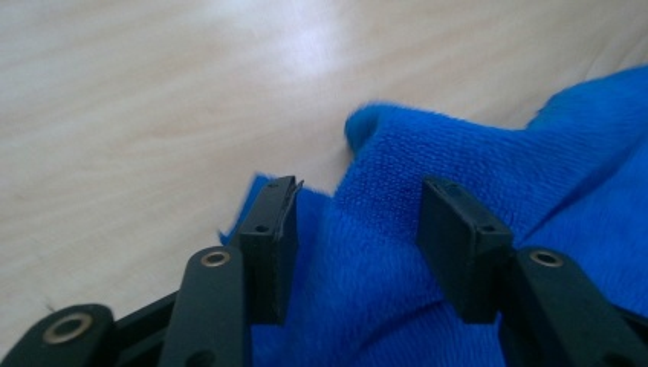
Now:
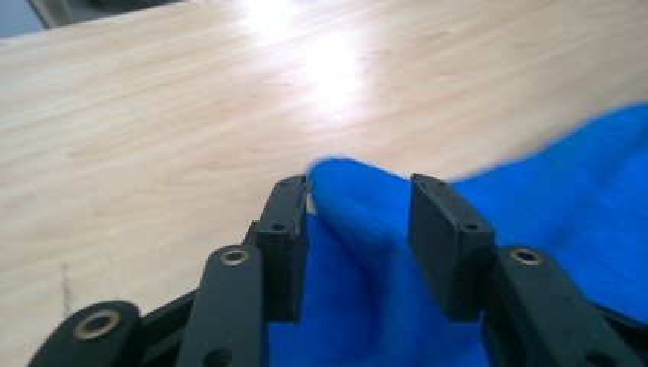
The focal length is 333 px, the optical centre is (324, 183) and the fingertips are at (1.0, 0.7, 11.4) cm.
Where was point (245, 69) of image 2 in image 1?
[196, 15]
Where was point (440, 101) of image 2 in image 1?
[426, 45]
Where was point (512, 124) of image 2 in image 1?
[508, 68]
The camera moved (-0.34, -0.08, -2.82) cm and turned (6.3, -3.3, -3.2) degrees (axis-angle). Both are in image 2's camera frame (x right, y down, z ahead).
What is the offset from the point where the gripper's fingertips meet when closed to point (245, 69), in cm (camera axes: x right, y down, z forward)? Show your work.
Match in image 1: (196, 15)
Lens distortion: small
With the camera's turn undone = (196, 15) rotated by (-6.3, 3.3, 3.2) degrees = (231, 56)
Shift in x = 231 − 245 = -14 px
Pixels from centre = 231 − 324 = -93 px
Depth = (focal length × move right − pixels from centre × move ahead) ÷ shift = (333 × (-0.34) − (-93) × (-2.82)) ÷ (-14) = (-113.22 − 262.26) ÷ (-14) = -375.48 ÷ (-14) = 26.8 cm
Right of the camera = (x − centre x) × depth ÷ focal length = (245 − 324) × 26.8 ÷ 333 = -6.4 cm
Down from the camera = (y − centre y) × depth ÷ focal length = (69 − 183) × 26.8 ÷ 333 = -9.2 cm
Offset = (right, down, depth) − fingertips = (-6.4, -9.2, 26.8) − (1.0, 0.7, 11.4) = (-7.4, -9.9, 15.4) cm
Would the fingertips close on that exact spot? no
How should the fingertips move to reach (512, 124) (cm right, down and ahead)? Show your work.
Match in image 1: (508, 68)
Lens distortion: small
With the camera's turn undone = (508, 68) rotated by (-6.3, 3.3, 3.2) degrees = (533, 115)
Shift in x = 533 − 512 = 21 px
Pixels from centre = 533 − 324 = 209 px
Depth = (focal length × move right − pixels from centre × move ahead) ÷ shift = (333 × (-0.34) − 209 × (-2.82)) ÷ 21 = (-113.22 − (-589.38)) ÷ 21 = 476.16 ÷ 21 = 22.7 cm
Right of the camera = (x − centre x) × depth ÷ focal length = (512 − 324) × 22.7 ÷ 333 = 12.8 cm
Down from the camera = (y − centre y) × depth ÷ focal length = (124 − 183) × 22.7 ÷ 333 = -4.0 cm
Offset = (right, down, depth) − fingertips = (12.8, -4.0, 22.7) − (1.0, 0.7, 11.4) = (11.8, -4.7, 11.3) cm
Would the fingertips close on that exact spot? no
